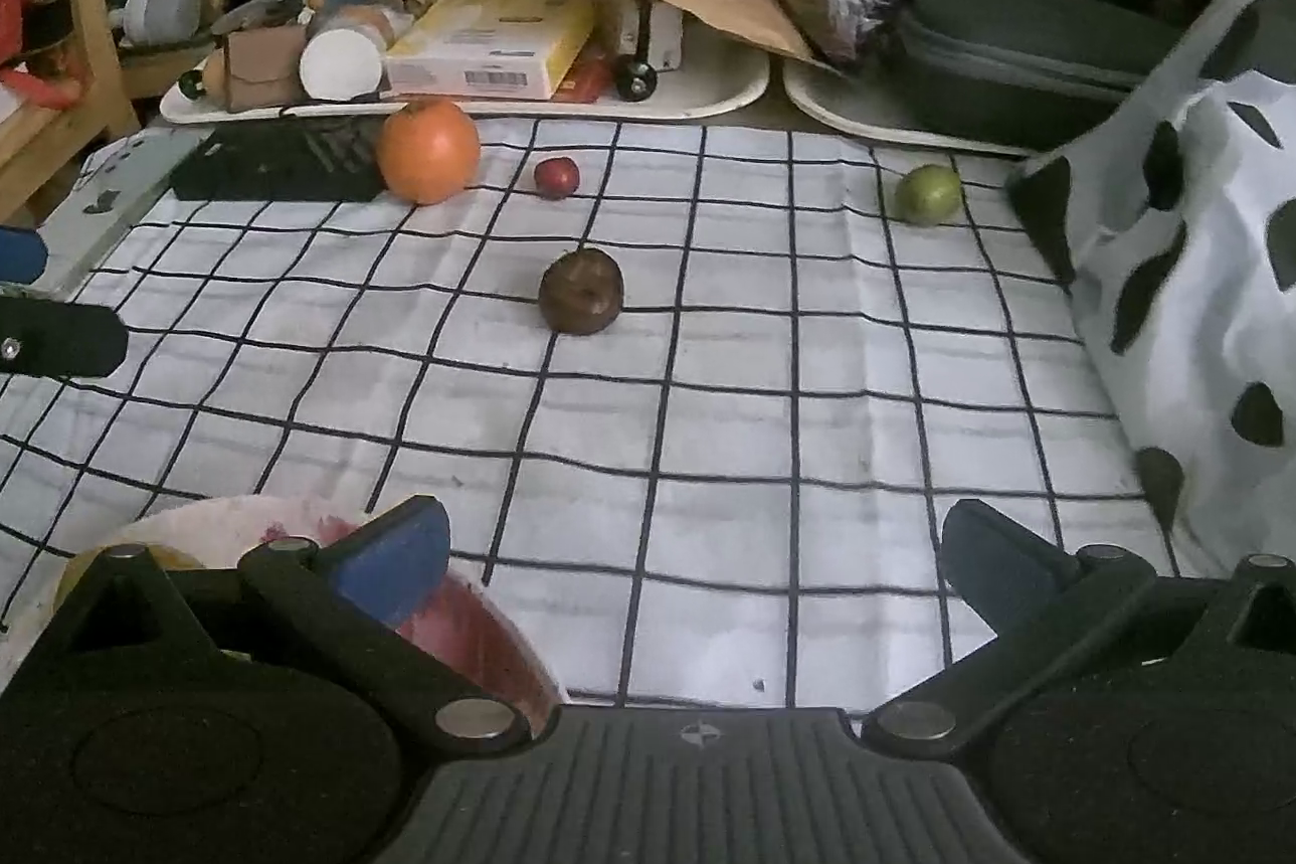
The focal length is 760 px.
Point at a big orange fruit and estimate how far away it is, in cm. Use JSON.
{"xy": [431, 141], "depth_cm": 32.7}
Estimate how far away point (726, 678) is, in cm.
19.2
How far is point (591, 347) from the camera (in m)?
0.285
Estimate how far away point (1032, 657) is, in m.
0.063
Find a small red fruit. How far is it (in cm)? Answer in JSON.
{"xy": [559, 173], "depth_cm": 35.0}
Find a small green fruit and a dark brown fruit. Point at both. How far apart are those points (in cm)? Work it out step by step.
Small green fruit: pixel (934, 191), depth ≈ 33.6 cm
Dark brown fruit: pixel (582, 287), depth ≈ 28.4 cm
Difference in the image plane ≈ 16.1 cm
Depth difference = 33.6 − 28.4 = 5.2 cm
Distance = √(difference in the image plane² + depth difference²) = √(16.1² + 5.2²) = 16.9 cm
